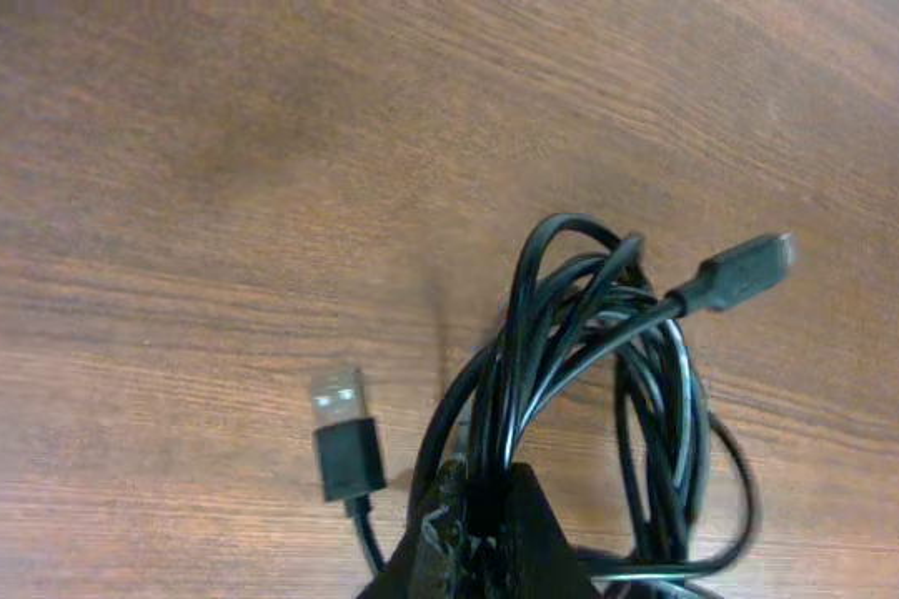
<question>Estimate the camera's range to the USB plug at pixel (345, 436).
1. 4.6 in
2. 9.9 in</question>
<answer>2</answer>
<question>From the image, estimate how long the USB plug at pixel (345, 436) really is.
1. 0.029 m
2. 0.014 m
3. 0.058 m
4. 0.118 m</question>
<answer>3</answer>
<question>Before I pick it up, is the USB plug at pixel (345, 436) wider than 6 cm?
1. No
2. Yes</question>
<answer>1</answer>
